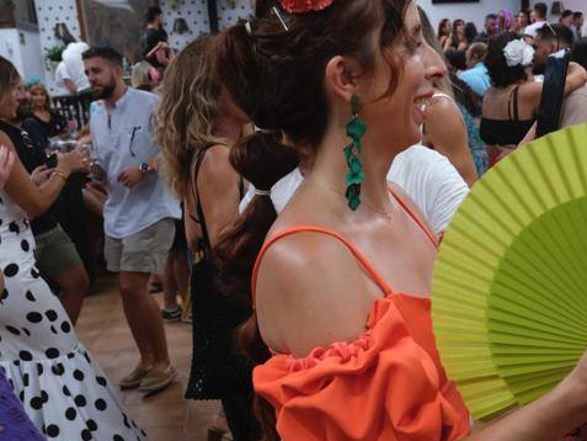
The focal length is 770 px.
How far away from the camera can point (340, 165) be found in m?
1.16

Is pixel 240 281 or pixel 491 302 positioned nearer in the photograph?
pixel 491 302

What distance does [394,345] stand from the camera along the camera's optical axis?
36.1 inches

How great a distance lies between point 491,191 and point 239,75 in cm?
88

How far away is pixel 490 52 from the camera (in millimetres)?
3916

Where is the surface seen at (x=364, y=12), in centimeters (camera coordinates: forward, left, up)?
(112, -10, 29)

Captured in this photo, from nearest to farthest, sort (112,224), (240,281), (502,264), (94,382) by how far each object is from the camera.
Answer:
(502,264)
(240,281)
(94,382)
(112,224)

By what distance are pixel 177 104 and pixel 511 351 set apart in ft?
7.01

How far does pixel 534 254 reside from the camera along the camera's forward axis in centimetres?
77

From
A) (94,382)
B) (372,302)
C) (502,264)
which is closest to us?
(502,264)

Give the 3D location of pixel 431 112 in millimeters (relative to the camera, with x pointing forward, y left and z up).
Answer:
(2676, -481, 372)

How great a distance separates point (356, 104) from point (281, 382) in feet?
1.37

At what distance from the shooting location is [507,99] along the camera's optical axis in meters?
3.95

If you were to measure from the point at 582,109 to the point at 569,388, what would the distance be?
2.82m

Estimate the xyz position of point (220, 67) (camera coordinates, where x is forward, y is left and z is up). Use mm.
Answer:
(1664, 141, 310)

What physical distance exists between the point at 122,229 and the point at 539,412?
160 inches

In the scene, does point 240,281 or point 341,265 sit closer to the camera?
point 341,265

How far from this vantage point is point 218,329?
94.6 inches

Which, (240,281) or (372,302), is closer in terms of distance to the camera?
(372,302)

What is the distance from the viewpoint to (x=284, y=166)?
1.40 meters

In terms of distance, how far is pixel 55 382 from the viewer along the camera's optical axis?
11.1 feet

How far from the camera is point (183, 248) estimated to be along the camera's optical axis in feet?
20.0

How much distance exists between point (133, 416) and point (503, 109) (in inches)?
101
